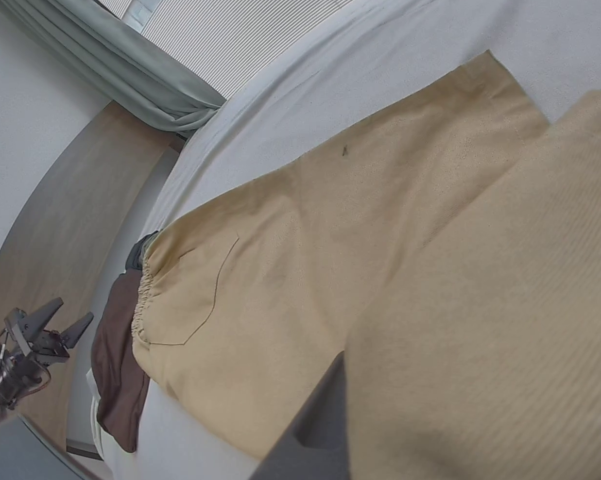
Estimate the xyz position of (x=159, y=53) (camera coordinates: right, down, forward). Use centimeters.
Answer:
(-71.8, -83.3, 96.3)

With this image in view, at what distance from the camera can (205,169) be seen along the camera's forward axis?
61.0cm

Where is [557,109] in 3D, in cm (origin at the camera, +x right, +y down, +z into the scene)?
(14.7, -7.8, 8.6)

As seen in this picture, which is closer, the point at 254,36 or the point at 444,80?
the point at 444,80

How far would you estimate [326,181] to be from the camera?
25.0 cm

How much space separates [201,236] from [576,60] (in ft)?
1.534

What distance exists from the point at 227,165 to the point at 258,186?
222 mm

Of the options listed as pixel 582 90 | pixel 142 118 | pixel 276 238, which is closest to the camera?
pixel 582 90

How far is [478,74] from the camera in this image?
11.8 cm

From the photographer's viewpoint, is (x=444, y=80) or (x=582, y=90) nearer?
(x=582, y=90)

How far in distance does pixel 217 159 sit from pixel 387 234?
51.2 cm

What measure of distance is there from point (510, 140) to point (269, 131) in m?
0.367

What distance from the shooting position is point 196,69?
109.9 centimetres

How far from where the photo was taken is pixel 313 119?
30.9 centimetres

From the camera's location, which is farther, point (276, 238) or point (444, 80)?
point (276, 238)

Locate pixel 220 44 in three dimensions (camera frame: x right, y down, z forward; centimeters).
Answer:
(-42.8, -88.8, 99.7)

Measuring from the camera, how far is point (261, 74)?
0.912 metres

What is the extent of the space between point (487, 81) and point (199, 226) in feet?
1.287

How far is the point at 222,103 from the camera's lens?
1211mm

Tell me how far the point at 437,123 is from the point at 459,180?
0.231 feet

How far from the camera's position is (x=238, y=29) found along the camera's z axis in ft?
3.074

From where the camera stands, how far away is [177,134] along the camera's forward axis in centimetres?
130.6

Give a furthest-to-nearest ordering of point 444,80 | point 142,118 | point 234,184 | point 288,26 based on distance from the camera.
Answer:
point 142,118, point 288,26, point 234,184, point 444,80
